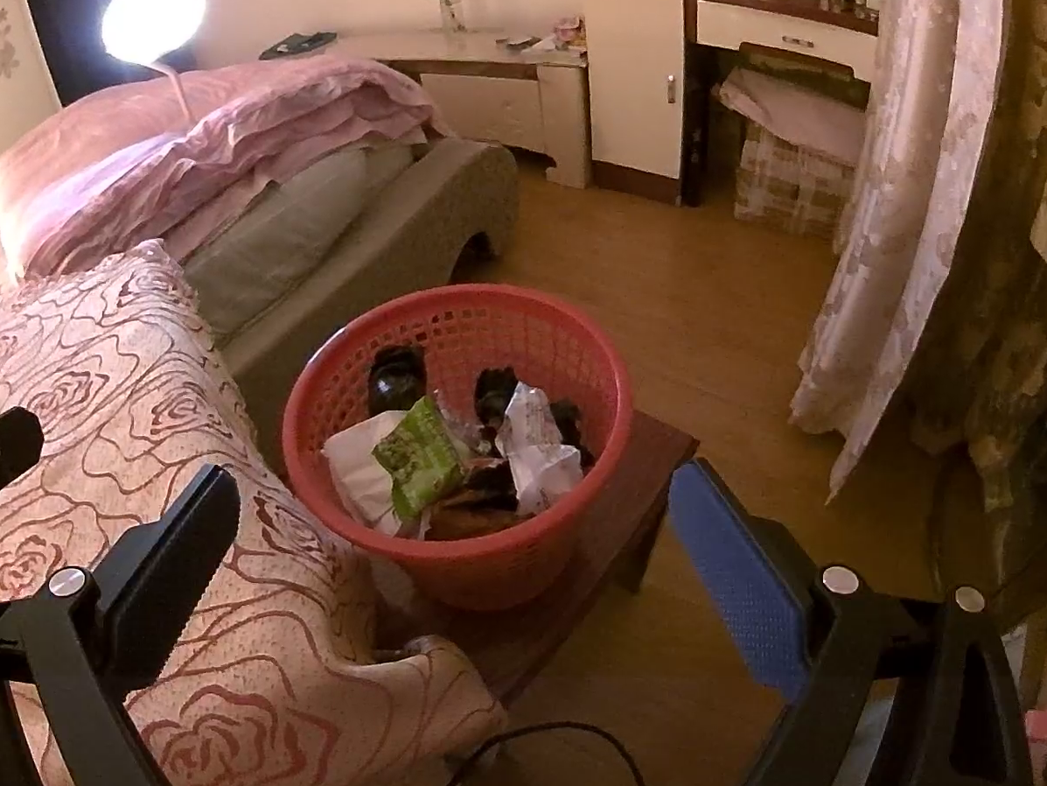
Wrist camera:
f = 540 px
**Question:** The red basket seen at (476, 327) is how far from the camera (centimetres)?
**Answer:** 38.5 cm.

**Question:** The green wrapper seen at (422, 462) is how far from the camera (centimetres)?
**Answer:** 30.4 cm.

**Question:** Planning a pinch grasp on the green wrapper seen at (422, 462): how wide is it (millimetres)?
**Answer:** 41 mm.

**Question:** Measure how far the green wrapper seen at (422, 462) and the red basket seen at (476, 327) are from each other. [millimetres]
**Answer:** 117 mm.

